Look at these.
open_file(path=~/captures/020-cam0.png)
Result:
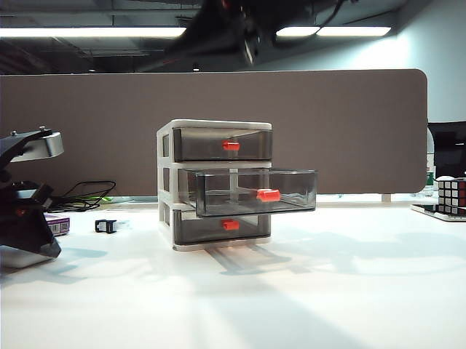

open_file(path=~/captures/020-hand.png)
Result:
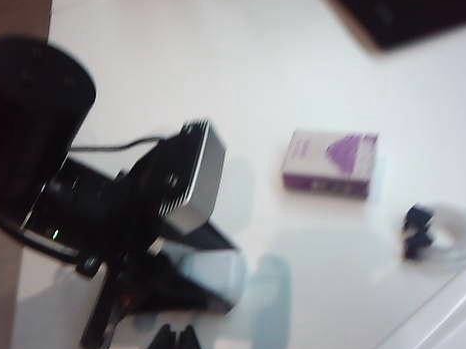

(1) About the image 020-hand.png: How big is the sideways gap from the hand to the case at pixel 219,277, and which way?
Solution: Right 0.003 m
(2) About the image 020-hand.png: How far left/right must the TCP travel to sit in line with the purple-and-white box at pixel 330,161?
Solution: Right 0.096 m
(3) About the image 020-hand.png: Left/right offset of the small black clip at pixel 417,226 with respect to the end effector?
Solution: Right 0.152 m
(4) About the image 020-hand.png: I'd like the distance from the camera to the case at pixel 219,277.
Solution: Around 0.352 m
